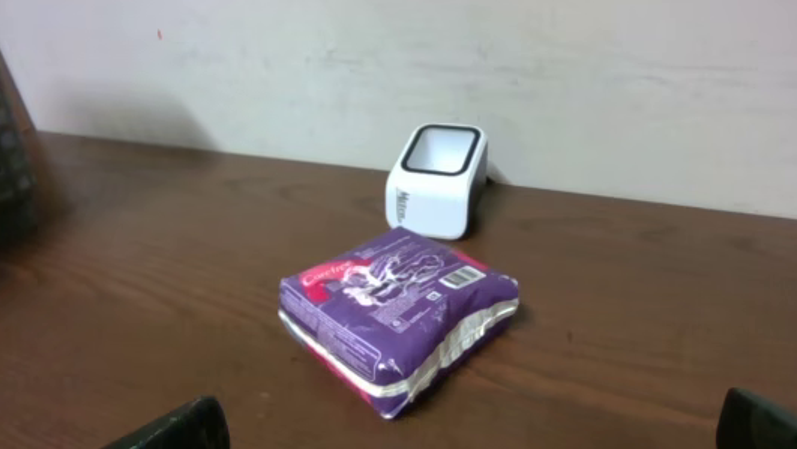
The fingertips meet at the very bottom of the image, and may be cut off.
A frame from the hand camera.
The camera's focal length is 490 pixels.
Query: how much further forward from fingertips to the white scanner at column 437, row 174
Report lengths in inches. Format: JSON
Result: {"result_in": 15.9}
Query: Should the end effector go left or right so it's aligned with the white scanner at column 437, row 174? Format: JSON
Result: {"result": "left"}
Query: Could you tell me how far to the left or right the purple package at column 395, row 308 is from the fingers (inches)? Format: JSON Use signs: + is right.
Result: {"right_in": -1.8}
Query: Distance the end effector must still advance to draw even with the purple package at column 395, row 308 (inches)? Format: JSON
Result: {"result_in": 7.7}
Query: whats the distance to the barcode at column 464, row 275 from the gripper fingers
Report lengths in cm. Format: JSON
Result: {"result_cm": 24.6}
